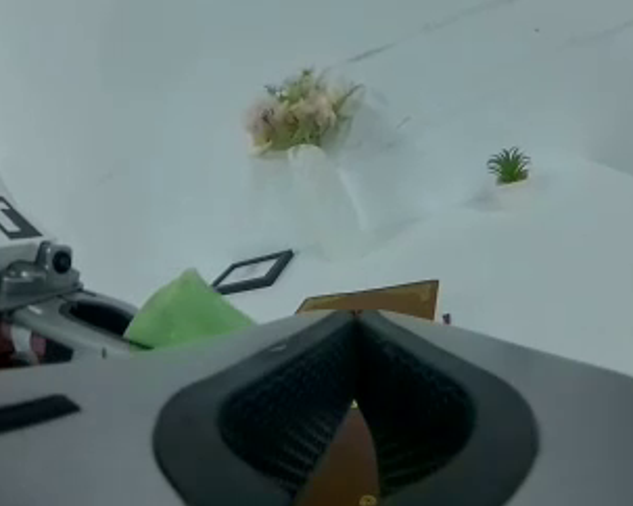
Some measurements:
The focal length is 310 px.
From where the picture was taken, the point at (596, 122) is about 39.0 cm away.
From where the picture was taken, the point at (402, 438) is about 9.2 cm away.
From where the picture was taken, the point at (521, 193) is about 40.2 cm away.
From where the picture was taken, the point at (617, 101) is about 36.1 cm away.
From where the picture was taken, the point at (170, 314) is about 19.8 cm away.
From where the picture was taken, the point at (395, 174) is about 53.0 cm away.
